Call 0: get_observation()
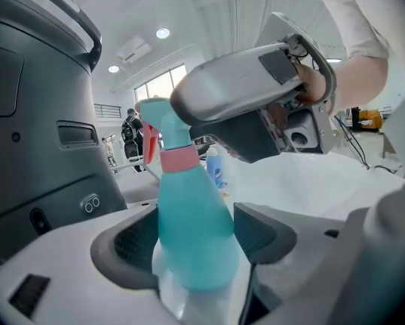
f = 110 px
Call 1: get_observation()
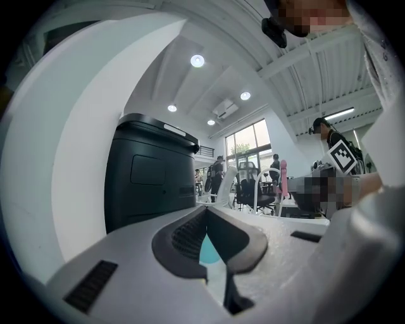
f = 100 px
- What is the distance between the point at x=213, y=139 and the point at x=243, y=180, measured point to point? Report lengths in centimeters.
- 606.3 centimetres
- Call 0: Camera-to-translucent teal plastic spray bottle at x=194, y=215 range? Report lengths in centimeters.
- 9.1 centimetres
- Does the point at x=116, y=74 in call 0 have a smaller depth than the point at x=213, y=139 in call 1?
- yes
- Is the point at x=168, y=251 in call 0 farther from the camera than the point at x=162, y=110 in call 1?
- no
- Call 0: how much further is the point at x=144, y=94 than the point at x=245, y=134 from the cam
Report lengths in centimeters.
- 468.4 centimetres
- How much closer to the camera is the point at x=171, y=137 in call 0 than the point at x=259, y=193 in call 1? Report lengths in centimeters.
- 143.6 centimetres
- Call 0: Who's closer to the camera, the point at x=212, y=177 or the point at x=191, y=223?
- the point at x=191, y=223
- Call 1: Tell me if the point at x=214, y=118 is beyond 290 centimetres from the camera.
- yes
